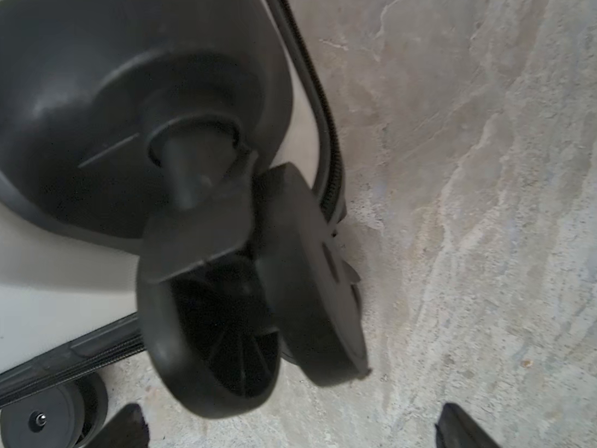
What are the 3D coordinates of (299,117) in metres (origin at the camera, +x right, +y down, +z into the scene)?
(0.000, -0.035, 0.129)

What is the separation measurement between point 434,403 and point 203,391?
0.203m

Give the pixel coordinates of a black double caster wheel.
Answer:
(248, 316)

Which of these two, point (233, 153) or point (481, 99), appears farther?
point (481, 99)

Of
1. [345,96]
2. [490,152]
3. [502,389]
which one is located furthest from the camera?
[345,96]

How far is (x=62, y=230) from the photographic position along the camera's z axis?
9.6 cm

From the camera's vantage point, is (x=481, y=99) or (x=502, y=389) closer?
(x=502, y=389)

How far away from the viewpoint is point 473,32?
0.270 meters

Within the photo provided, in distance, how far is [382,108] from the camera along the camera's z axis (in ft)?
0.913

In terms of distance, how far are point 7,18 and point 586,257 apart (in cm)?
29.4

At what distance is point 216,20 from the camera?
0.274ft

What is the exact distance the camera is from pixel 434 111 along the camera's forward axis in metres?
0.269

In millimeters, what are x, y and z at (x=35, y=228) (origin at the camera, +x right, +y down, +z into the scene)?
(-69, 1, 94)

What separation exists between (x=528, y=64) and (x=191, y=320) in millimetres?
282

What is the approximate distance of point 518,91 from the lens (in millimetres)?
257

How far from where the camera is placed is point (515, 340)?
0.775ft

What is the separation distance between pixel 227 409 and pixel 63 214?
63mm

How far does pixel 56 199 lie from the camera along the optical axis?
91mm
